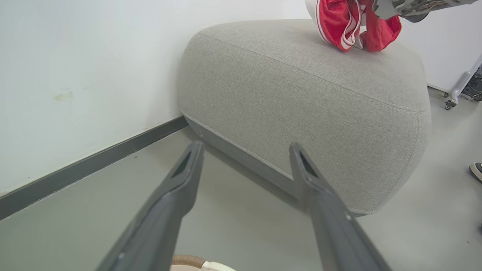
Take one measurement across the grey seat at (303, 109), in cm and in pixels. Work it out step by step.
True span ≈ 55.4 cm
Endpoints: (177, 77), (427, 142)
Span in the image = √((427 - 177)² + (142 - 77)²) = 258 px
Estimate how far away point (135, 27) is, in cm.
43.8
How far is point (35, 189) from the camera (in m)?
0.412
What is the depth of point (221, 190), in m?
0.545
